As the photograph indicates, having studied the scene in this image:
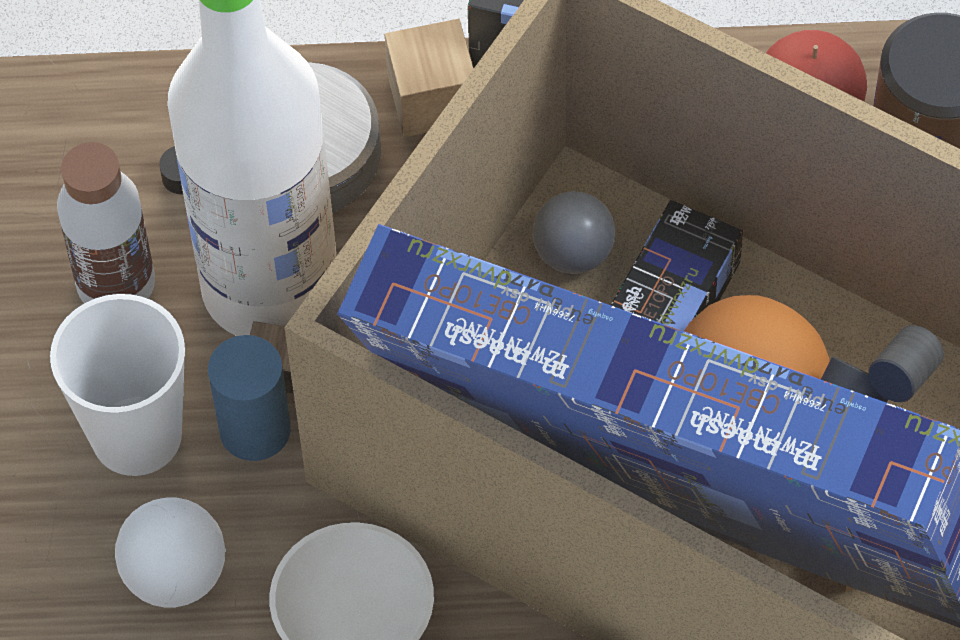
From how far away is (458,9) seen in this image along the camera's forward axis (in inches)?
106.33

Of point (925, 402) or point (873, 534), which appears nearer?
point (873, 534)

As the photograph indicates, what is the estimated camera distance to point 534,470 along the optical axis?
5.354ft

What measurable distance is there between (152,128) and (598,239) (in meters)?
0.270

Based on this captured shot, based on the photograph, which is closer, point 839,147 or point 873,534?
point 873,534

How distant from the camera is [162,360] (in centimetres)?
179.4

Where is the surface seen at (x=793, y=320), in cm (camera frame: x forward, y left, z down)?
(176.5, -16.2, 0.0)

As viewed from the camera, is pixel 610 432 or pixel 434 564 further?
pixel 434 564

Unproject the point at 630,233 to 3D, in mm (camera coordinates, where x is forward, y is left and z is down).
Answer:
(1879, -83, -48)

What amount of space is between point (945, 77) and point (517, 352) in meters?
0.340

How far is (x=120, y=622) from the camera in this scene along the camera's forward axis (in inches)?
69.84

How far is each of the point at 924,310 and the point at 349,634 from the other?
35.5 cm

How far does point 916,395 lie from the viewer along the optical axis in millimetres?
1827

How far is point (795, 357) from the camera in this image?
1.753 m

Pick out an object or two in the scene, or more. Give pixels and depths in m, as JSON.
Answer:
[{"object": "cube", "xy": [426, 71], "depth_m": 1.885}]

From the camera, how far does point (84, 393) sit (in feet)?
5.900

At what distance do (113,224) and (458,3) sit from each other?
954 millimetres

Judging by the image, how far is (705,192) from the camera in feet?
6.105
